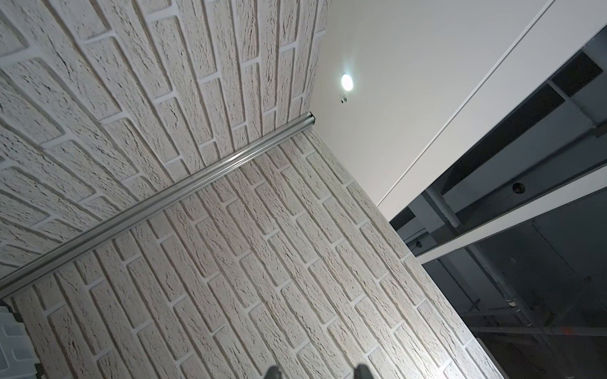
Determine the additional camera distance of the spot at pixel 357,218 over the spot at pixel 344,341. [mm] Approximately 138 mm.
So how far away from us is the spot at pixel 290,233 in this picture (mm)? Approximately 748 mm.
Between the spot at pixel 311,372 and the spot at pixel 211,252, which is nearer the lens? The spot at pixel 311,372.
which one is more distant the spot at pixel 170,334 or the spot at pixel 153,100 The spot at pixel 170,334.
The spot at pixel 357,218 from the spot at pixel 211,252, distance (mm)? Approximately 403 mm.
